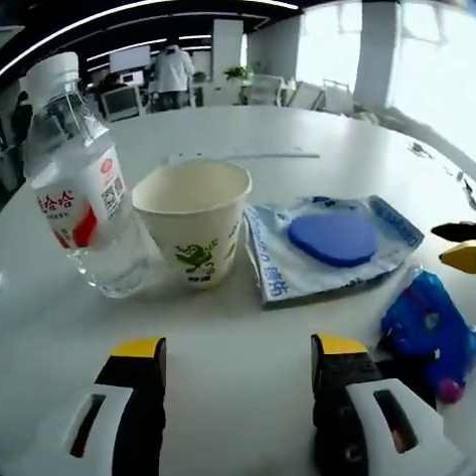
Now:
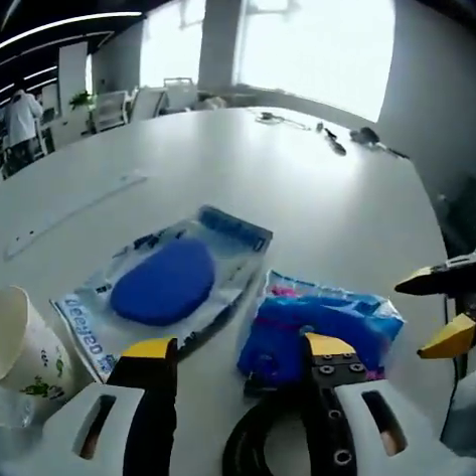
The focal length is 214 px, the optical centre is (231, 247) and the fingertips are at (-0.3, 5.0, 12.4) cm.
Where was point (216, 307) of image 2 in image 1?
[377, 269]
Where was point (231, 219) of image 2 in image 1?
[395, 214]
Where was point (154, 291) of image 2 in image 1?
[330, 237]
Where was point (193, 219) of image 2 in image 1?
[364, 202]
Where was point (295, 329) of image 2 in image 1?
[424, 314]
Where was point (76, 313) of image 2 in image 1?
[255, 222]
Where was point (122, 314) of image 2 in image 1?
[295, 243]
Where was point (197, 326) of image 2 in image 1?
[362, 276]
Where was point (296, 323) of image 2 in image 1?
[428, 309]
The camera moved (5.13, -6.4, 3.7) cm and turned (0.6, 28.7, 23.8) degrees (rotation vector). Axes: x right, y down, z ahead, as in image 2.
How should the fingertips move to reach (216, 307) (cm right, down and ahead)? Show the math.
In image 1: (377, 269)
Lens distortion: too large to triangulate
Depth by eye ≈ 17.4 cm
Right of the camera = (x - centre x) × depth / focal length = (216 - 231) × 17.4 / 214 = -1.2 cm
Down from the camera = (y - centre y) × depth / focal length = (307 - 247) × 17.4 / 214 = 4.9 cm
From the fingertips = (right, down, depth) - fingertips = (-1.2, 4.9, 17.4) - (-0.3, 5.0, 12.4) = (-0.9, -0.1, 5.0) cm
Is that point where the fingertips would close? no
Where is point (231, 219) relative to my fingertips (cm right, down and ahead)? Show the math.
In image 1: (395, 214)
Lens distortion: too large to triangulate
Depth by eye ≈ 23.6 cm
Right of the camera = (x - centre x) × depth / focal length = (231 - 231) × 23.6 / 214 = 0.0 cm
Down from the camera = (y - centre y) × depth / focal length = (219 - 247) × 23.6 / 214 = -3.1 cm
From the fingertips = (right, down, depth) - fingertips = (0.0, -3.1, 23.6) - (-0.3, 5.0, 12.4) = (0.3, -8.1, 11.2) cm
Is that point where the fingertips would close? no
